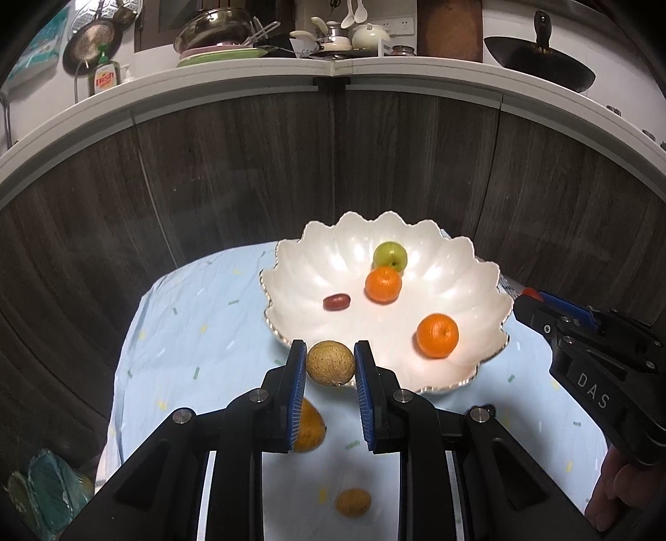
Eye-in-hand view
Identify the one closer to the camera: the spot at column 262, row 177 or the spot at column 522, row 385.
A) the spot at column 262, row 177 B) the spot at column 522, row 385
B
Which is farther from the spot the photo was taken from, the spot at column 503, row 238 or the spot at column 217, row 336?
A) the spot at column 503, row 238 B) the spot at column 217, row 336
A
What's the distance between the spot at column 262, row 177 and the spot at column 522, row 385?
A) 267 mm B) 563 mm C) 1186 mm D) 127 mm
B
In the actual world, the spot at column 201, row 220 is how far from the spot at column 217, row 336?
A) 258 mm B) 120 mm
A
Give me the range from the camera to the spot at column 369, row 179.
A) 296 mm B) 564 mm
B
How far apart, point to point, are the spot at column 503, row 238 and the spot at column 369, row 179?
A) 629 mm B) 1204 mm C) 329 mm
C
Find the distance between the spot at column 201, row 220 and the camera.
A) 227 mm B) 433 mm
B
